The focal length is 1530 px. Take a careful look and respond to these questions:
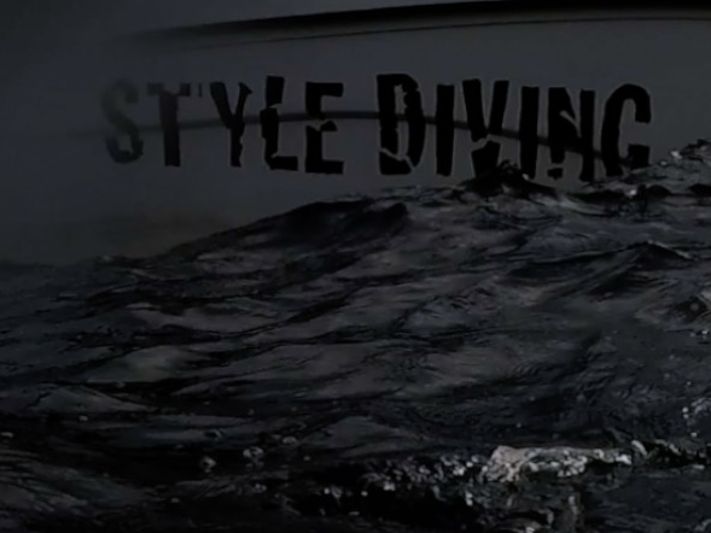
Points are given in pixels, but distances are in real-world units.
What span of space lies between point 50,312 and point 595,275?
5.01 ft

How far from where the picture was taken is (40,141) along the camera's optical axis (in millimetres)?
7190

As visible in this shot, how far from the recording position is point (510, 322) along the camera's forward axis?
139 inches

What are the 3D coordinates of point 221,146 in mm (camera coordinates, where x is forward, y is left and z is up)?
(6819, 603, 541)

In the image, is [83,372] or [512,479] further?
[83,372]

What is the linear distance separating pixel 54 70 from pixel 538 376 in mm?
4624

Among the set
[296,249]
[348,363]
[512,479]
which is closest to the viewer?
[512,479]

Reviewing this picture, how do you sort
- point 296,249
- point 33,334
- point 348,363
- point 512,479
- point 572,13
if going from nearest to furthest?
point 512,479
point 348,363
point 33,334
point 296,249
point 572,13

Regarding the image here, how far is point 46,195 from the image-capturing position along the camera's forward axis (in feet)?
23.7

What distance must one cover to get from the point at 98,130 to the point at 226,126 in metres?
0.67

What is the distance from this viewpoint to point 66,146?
23.4 feet

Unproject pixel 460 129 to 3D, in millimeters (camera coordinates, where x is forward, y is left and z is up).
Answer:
(6460, -444, 584)

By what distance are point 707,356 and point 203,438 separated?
3.45 feet

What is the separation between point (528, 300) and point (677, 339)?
0.61 meters

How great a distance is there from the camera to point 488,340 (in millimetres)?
3365

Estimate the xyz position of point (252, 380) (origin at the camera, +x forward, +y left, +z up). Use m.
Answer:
(3.12, 0.21, -0.23)

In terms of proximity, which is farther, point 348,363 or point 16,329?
point 16,329

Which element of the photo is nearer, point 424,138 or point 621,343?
point 621,343

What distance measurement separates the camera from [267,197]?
6762 millimetres

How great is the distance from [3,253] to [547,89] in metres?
2.77

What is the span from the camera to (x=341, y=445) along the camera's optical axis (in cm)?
251

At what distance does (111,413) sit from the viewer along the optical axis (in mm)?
2818

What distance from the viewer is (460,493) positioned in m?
2.21
